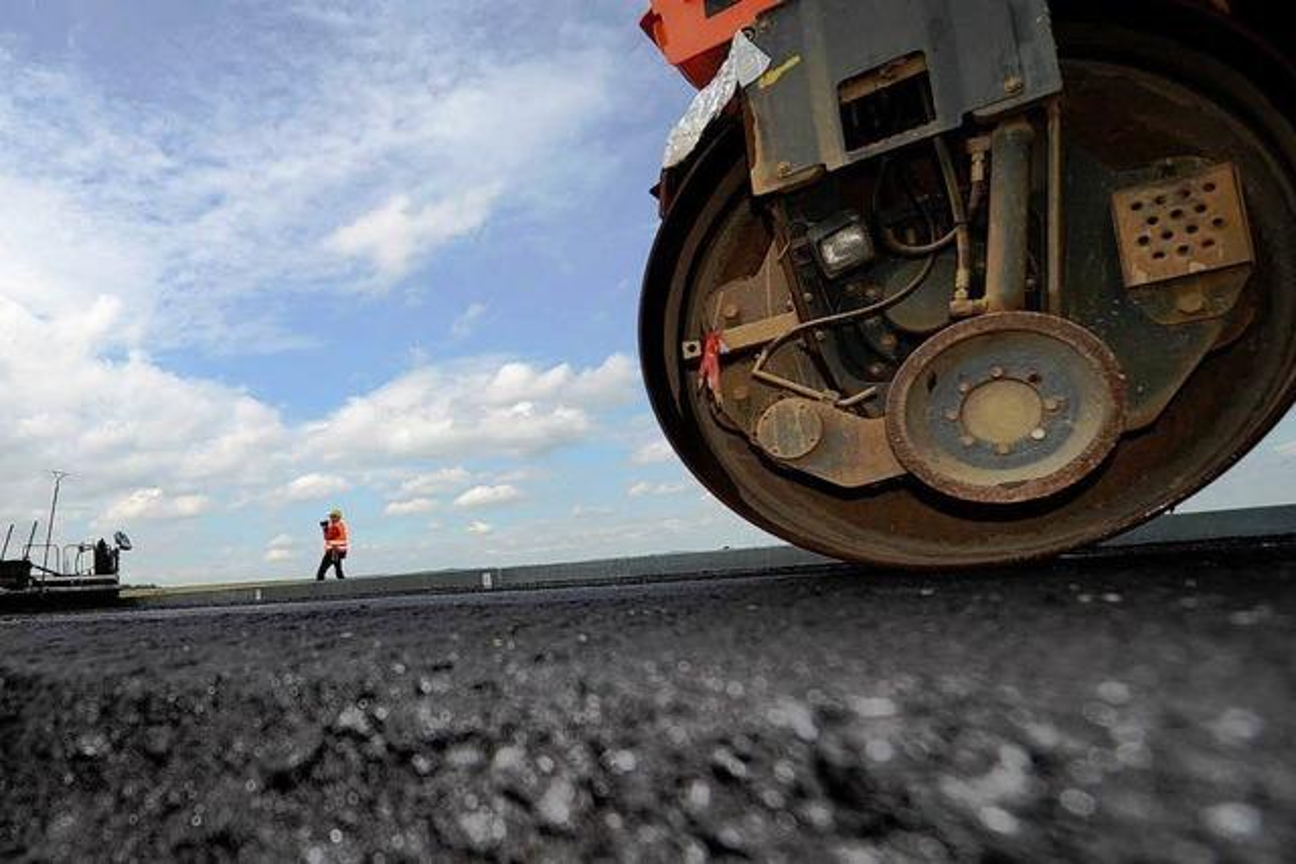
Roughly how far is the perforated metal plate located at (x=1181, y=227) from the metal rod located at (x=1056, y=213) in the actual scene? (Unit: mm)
Roughly 248mm.
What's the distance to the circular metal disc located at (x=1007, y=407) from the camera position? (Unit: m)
Its depth is about 1.860m.
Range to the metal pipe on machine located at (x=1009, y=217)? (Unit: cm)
About 193.0cm from the camera.
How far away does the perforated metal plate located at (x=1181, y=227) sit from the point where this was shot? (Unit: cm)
I'd say 197.8cm.
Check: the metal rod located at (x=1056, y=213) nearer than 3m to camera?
Yes.
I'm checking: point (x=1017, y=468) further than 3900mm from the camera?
No.
